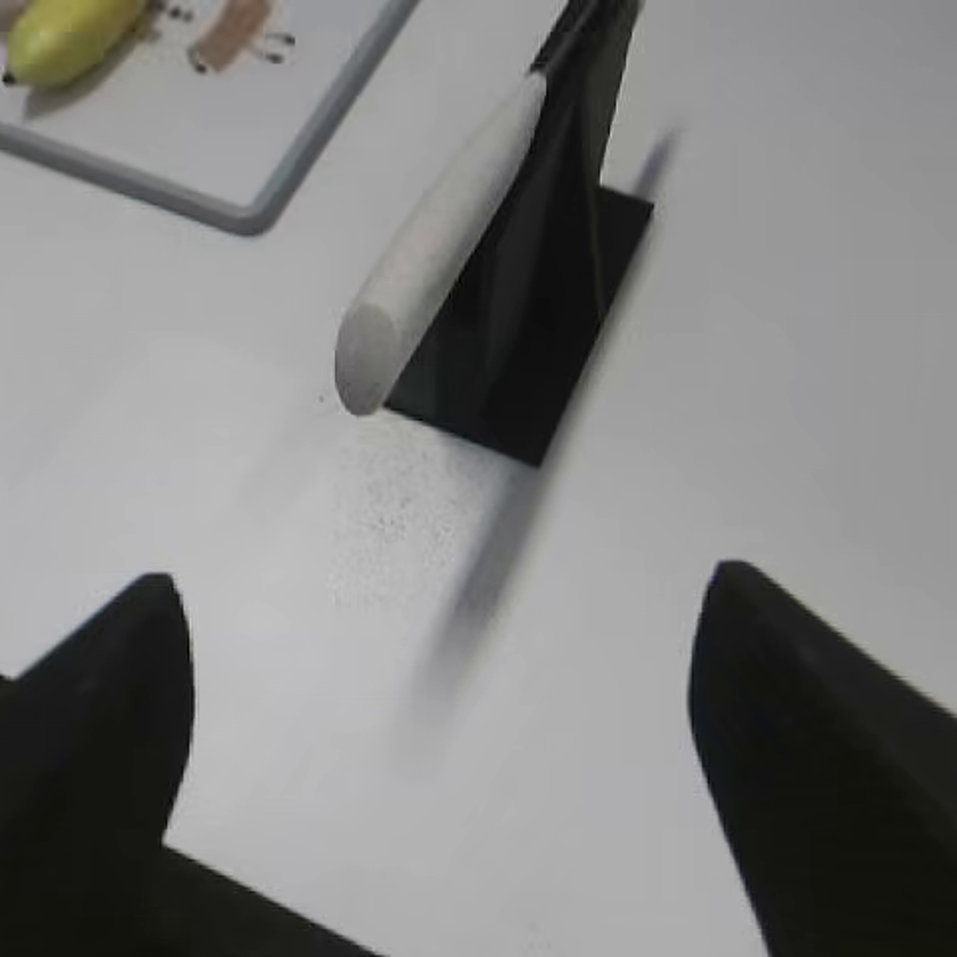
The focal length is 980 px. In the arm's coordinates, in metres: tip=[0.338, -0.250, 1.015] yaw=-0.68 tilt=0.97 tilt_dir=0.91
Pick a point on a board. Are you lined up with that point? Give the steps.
Board: pixel (190, 138)
Where the gripper would land if lowered straight down: (458, 889)
Gap right in the picture ≈ -0.128 m
Gap up in the picture ≈ 0.339 m
Picture right, in the arm's axes = (cos(yaw), sin(yaw)) = (cos(-0.68), sin(-0.68)) = (0.778, -0.629)
Picture up, in the arm's axes = (-sin(yaw), cos(yaw)) = (0.629, 0.778)
Move = gap right * picture right + gap up * picture up = -0.128 * (0.778, -0.629) + 0.339 * (0.629, 0.778) = (0.114, 0.344) m
Goal = tip + move = (0.338, -0.250) + (0.114, 0.344) = (0.452, 0.094) m
Length of the move = sqrt(0.114^2 + 0.344^2) = 0.362 m
Lined up (within 0.02 m)? 0.362 >= 0.02, so no
